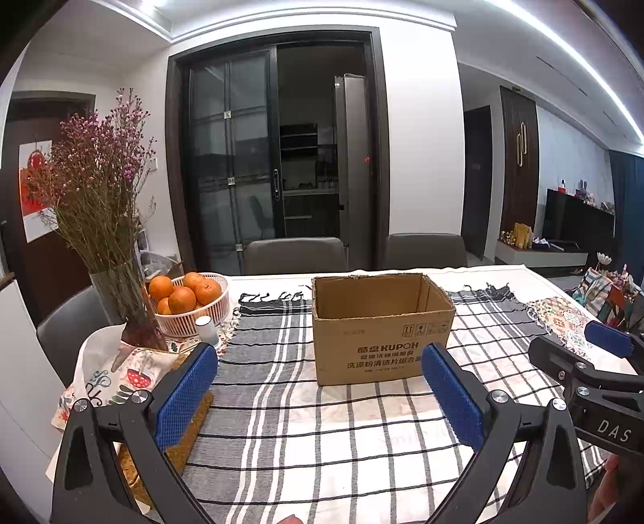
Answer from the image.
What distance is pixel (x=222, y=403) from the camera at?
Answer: ~14.7 in
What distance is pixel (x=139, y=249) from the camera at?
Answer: ~61.4 in
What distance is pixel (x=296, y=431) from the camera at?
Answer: ~12.9 in
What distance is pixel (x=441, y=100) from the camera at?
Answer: ~49.6 in
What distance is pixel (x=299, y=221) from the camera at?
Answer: ~141.2 in
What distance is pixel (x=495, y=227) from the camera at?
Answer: ~98.4 in
